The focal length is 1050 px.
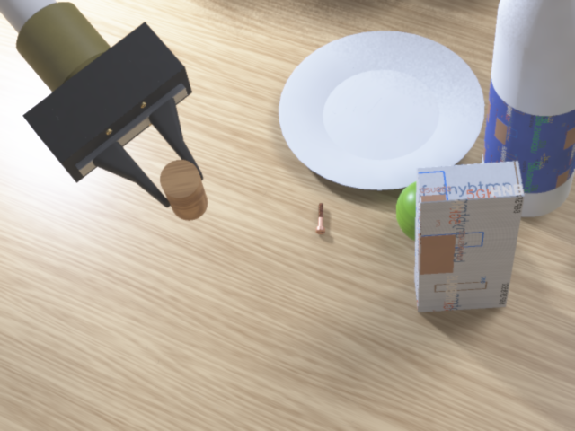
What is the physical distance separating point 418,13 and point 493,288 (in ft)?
1.26

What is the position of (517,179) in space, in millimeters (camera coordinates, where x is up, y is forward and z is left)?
(29, 831, -182)

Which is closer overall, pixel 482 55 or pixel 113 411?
pixel 113 411

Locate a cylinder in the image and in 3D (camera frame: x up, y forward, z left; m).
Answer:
[184,189], at (0.019, 0.789, 0.077)

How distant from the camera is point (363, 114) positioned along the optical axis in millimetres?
1107

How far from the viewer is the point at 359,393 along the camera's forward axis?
93.6cm

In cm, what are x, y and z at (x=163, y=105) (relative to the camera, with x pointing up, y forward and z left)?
(8.7, 83.3, 9.8)

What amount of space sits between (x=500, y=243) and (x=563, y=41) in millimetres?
173

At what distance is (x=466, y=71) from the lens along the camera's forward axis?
3.646 feet

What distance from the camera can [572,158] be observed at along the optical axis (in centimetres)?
96.7

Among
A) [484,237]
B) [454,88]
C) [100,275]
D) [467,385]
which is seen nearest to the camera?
[484,237]

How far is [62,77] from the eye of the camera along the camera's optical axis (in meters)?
0.82

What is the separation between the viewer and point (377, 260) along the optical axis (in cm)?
101.0

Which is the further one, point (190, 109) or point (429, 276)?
point (190, 109)

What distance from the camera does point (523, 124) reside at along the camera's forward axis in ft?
2.99

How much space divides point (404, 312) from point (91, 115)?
0.35 metres

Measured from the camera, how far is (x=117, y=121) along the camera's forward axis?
2.670 feet

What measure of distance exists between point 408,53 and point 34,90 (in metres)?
0.41
